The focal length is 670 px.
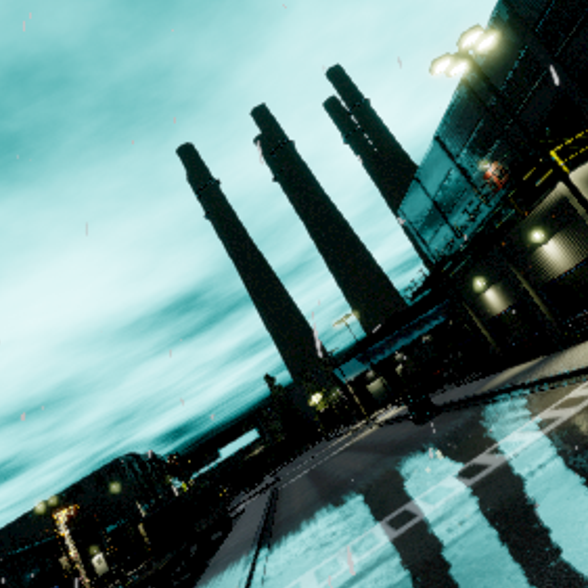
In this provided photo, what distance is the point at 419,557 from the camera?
517 inches

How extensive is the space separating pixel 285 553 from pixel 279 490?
40.8 m

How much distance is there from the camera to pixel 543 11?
2951cm

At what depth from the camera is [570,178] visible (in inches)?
786

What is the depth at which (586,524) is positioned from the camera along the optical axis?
9.51m

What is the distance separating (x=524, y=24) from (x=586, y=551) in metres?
28.6

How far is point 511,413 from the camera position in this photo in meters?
22.6

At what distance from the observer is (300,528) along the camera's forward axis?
28.2 m

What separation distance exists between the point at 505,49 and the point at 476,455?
76.3ft

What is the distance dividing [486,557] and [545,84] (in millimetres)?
27987

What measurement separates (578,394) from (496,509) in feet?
22.6

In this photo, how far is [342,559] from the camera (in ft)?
56.7

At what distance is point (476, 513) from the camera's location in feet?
44.5

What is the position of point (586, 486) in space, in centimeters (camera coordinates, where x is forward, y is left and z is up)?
(1096, -446, -278)

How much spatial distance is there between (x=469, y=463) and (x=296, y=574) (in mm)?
5429

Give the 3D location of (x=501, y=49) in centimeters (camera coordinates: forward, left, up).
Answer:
(3409, -1108, 1319)

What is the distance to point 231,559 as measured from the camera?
2983 centimetres

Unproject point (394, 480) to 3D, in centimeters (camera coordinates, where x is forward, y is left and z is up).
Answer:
(2464, -346, -610)
